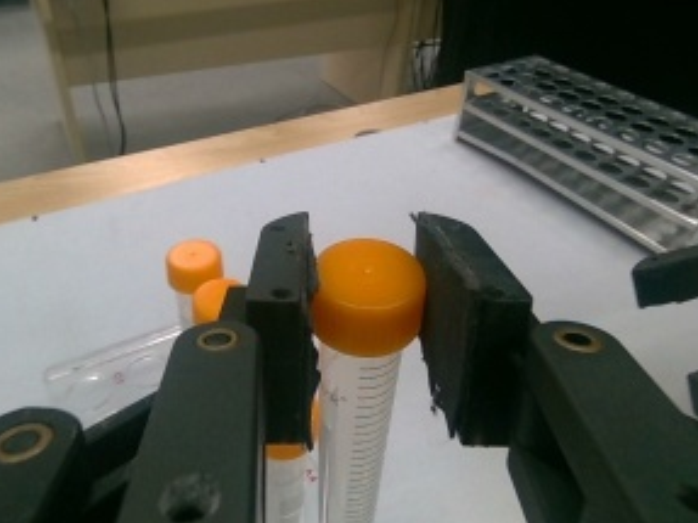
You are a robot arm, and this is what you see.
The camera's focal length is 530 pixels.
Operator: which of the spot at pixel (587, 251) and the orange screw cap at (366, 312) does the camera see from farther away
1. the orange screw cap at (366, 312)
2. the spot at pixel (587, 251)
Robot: 2
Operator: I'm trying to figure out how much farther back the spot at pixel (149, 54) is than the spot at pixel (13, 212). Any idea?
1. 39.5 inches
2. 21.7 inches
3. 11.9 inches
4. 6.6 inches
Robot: 1
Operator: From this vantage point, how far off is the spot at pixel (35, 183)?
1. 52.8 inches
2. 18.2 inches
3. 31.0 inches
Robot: 2
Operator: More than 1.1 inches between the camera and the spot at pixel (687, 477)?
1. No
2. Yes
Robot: 2
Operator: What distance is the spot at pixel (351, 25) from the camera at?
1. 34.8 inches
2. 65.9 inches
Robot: 2
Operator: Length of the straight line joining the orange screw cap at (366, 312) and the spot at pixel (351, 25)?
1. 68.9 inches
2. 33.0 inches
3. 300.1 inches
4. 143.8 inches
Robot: 1
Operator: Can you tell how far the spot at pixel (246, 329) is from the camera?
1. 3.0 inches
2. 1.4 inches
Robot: 1
